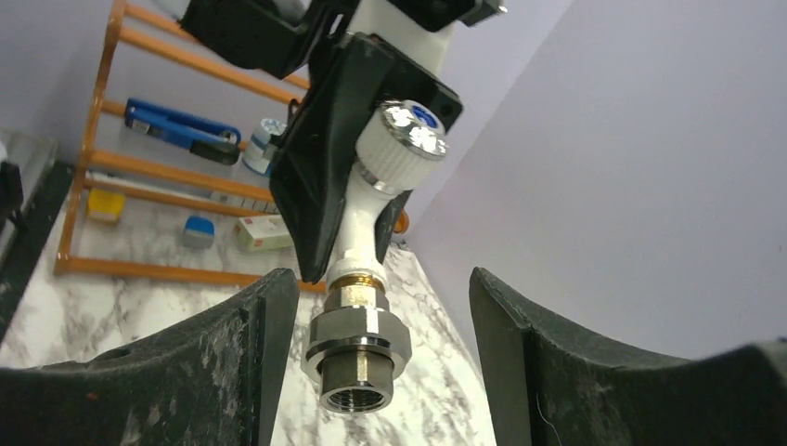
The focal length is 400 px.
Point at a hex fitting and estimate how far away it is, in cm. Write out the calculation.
Position in the image: (356, 348)
Opposite edges: (329, 410), (382, 292)
Span in pixels = √((382 - 329)² + (410 - 292)²) = 129 px
Physical span ≈ 4.8 cm
Depth = focal length × physical span / span in pixels = 400 × 4.8 / 129 = 14.9 cm
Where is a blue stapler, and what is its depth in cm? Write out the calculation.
Position in the image: (206, 137)
Opposite edges: (178, 146), (187, 114)
Span in pixels = √((187 - 178)² + (146 - 114)²) = 33 px
Physical span ≈ 4.8 cm
Depth = focal length × physical span / span in pixels = 400 × 4.8 / 33 = 58.2 cm
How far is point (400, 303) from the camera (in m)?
0.838
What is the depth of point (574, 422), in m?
0.061
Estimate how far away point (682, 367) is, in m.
0.041
